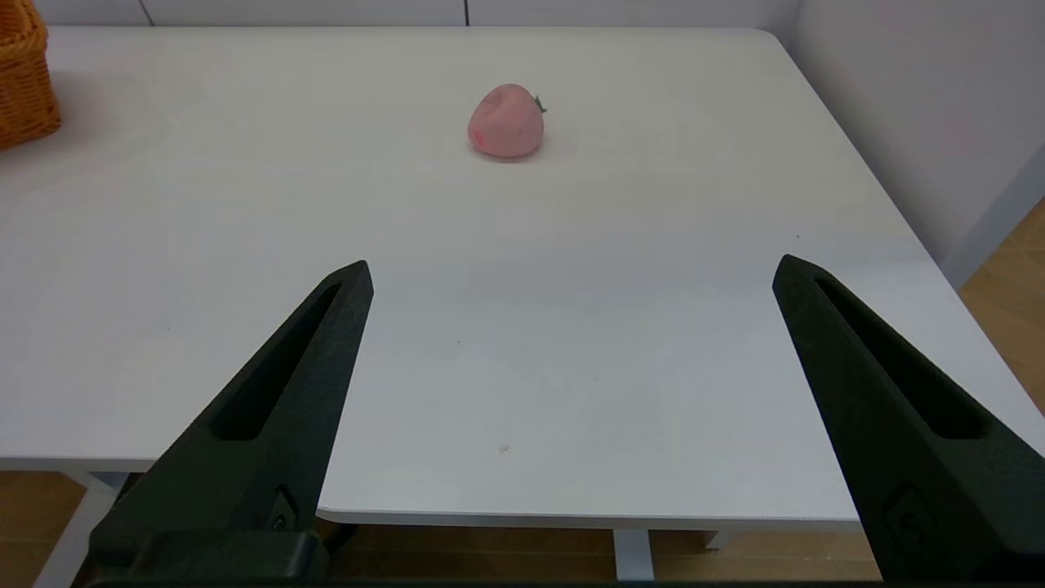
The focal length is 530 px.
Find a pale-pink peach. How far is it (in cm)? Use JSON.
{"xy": [506, 125], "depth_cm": 39.8}
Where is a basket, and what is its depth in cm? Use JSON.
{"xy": [30, 119], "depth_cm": 41.6}
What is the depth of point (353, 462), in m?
0.246
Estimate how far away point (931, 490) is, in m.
0.072
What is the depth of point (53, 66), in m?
0.509
